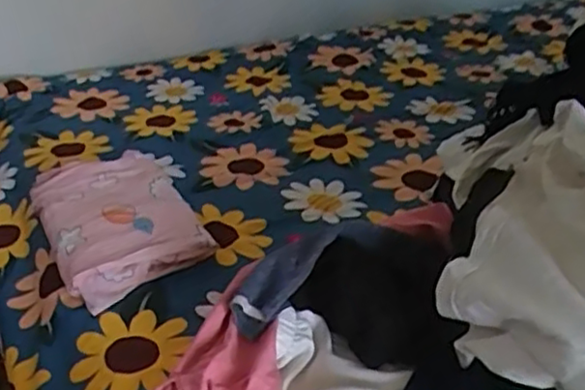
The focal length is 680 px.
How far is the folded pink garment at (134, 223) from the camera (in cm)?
98.3
